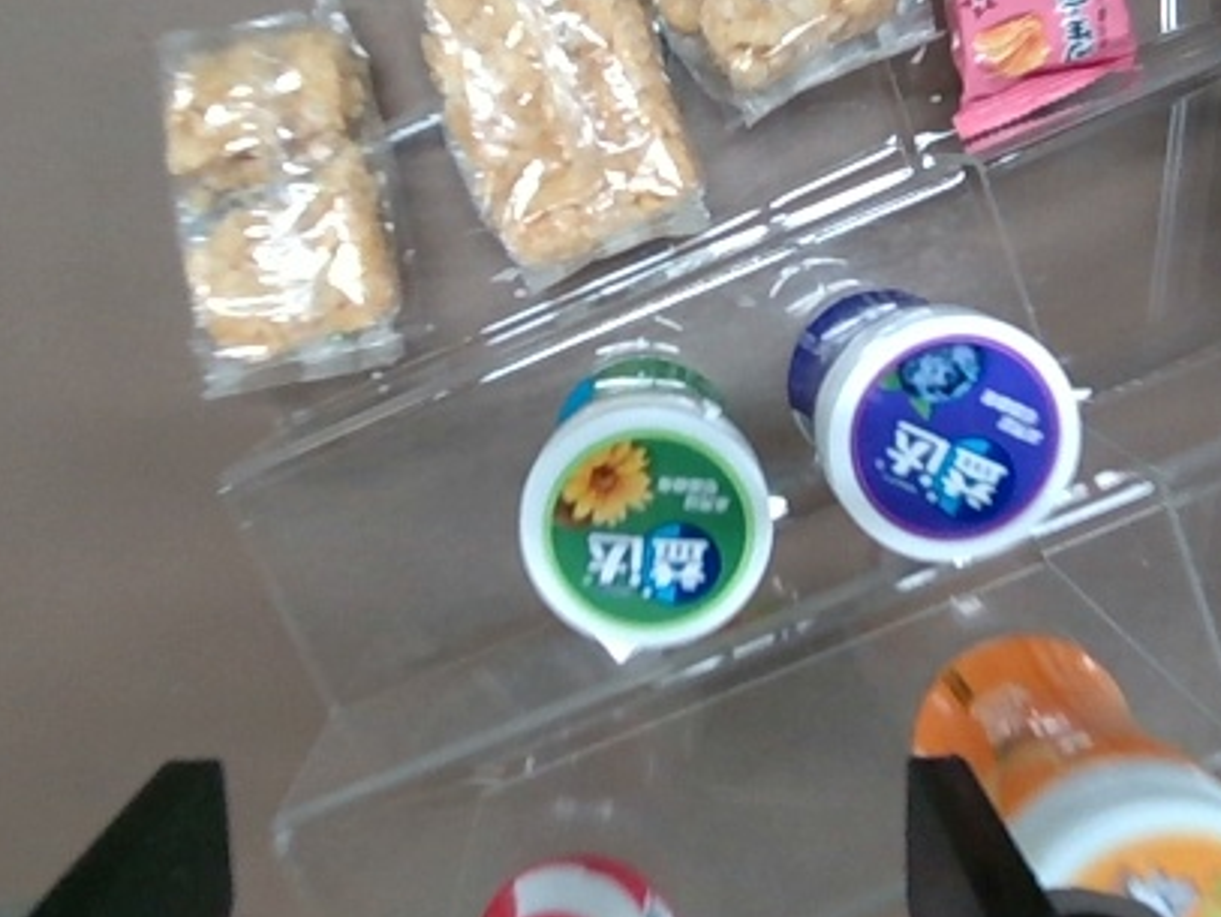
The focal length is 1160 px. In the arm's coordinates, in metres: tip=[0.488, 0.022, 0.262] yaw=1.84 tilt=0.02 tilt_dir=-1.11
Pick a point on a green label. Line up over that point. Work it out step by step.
Green label: pixel (654, 527)
Spot straight below the gripper: (614, 560)
Gap right in the image ≈ 0.008 m
Gap up in the image ≈ 0.007 m
Image right, in the arm's axes = (cos(yaw), sin(yaw)) = (cos(1.84), sin(1.84)) = (-0.266, 0.964)
Image up, in the arm's axes = (-sin(yaw), cos(yaw)) = (-0.964, -0.266)
Move = gap right * image right + gap up * image up = 0.008 * (-0.266, 0.964) + 0.007 * (-0.964, -0.266) = (-0.009, 0.006) m
Goal = tip + move = (0.488, 0.022) + (-0.009, 0.006) = (0.479, 0.028) m
Length of the move = sqrt((-0.009)^2 + 0.006^2) = 0.011 m
Lined up before moving (within 0.02 m)? 0.011 < 0.02, so yes
